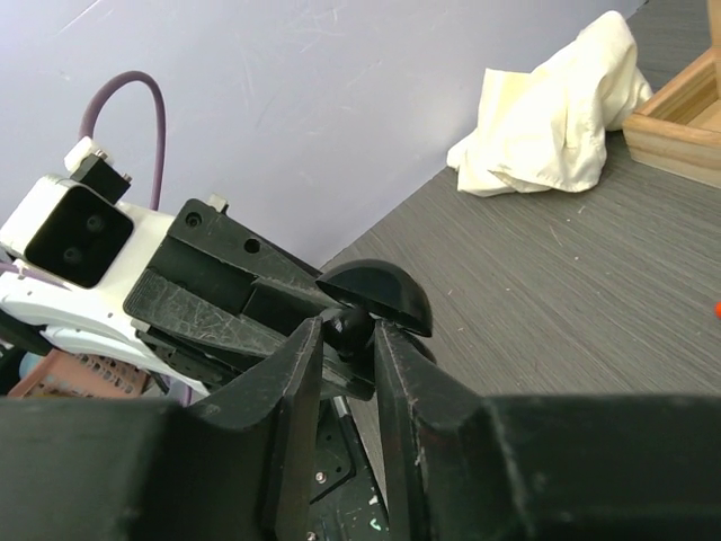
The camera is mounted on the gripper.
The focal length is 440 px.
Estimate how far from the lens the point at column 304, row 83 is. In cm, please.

62.1 cm

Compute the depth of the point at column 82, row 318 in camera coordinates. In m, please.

0.385 m

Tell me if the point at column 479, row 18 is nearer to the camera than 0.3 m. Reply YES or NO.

NO

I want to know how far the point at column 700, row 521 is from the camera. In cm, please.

2.8 cm

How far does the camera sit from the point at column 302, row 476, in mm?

109 mm

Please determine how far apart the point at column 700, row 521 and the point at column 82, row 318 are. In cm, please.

44.2 cm

